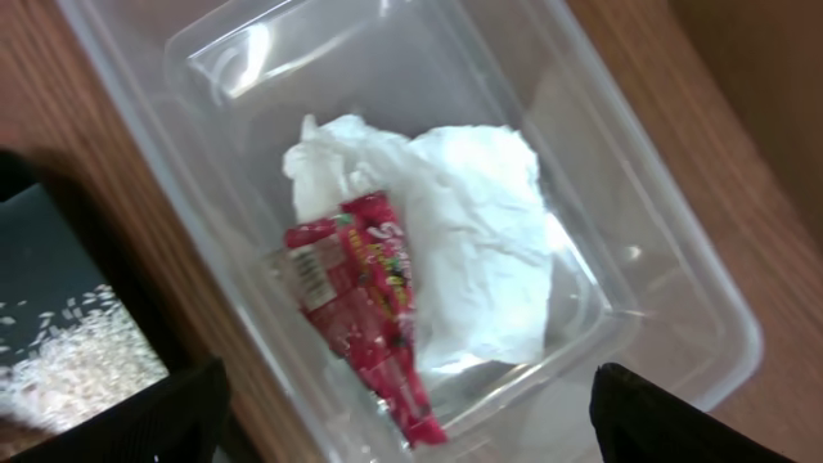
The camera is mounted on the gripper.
State the distance between the gripper fingertips and the black tray at 52,296. I need it in metres.

0.277 metres

From the wrist camera view, is the red snack wrapper at 367,301 on the gripper's left side? True or false?

True

is it lined up with the crumpled white napkin at 475,232 within 0.027 metres or not
True or false?

False

How far left or right of the fingertips is the tub at 669,232 in metres?

0.125 metres to the right

